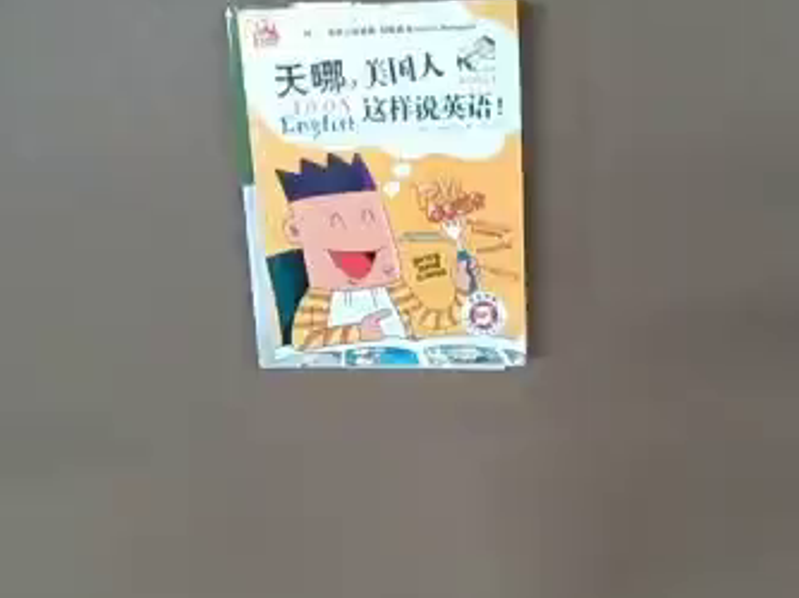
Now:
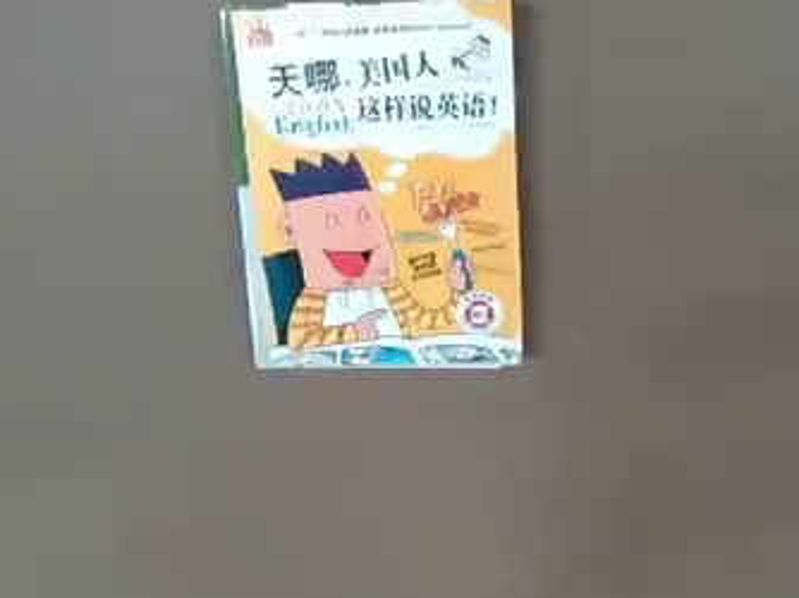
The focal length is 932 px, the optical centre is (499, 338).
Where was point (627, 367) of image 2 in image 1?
[631, 368]
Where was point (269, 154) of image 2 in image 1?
[274, 154]
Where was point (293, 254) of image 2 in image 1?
[297, 254]
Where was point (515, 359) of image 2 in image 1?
[519, 361]
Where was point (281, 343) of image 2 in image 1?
[285, 343]
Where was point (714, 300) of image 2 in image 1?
[718, 302]
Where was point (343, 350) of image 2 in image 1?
[347, 350]
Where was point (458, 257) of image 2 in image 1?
[462, 258]
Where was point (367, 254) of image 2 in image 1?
[371, 255]
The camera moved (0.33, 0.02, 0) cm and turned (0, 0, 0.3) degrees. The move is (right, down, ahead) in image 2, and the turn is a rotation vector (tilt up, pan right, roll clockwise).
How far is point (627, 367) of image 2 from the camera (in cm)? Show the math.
In image 1: (631, 368)
Lens distortion: small
Corrected for the turn = (631, 368) rotated by (0, 0, -0.3) degrees = (631, 367)
Parallax in x = 631 - 627 = 4 px, too small to triangulate
Depth by eye ≈ 65.2 cm
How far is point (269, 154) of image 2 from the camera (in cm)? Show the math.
In image 1: (274, 154)
Lens distortion: small
Corrected for the turn = (274, 154) rotated by (0, 0, -0.3) degrees = (273, 155)
Parallax in x = 273 - 269 = 4 px, too small to triangulate
Depth by eye ≈ 60.1 cm
